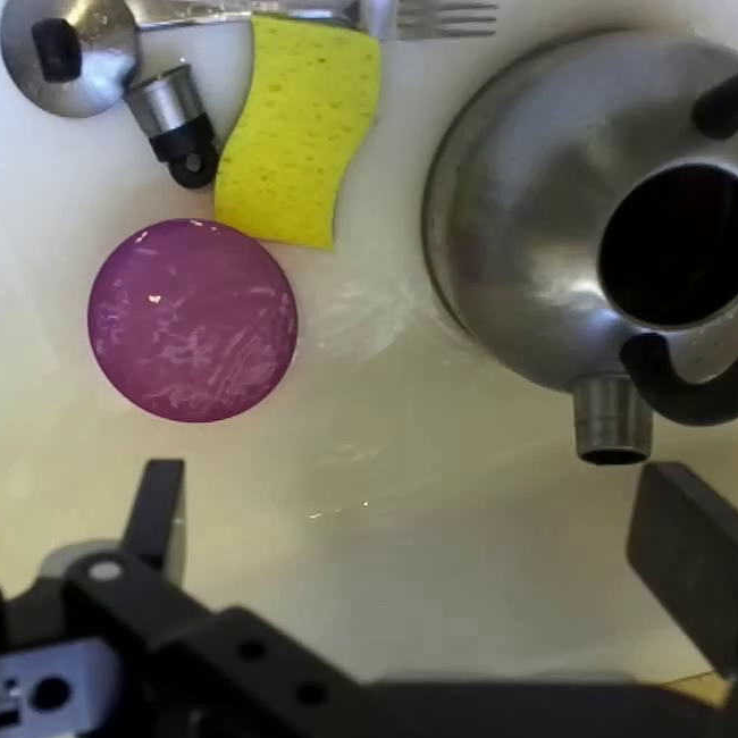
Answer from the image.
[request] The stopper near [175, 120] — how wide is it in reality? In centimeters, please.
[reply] 3.5 cm
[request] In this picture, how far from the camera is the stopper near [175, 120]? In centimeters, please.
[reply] 44.8 cm
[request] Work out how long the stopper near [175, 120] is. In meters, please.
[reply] 0.064 m
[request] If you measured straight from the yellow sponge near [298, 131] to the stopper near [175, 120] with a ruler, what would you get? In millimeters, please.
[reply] 67 mm
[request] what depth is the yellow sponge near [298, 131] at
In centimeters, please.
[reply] 45.8 cm
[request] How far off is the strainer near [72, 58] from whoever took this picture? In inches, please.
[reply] 16.8 in
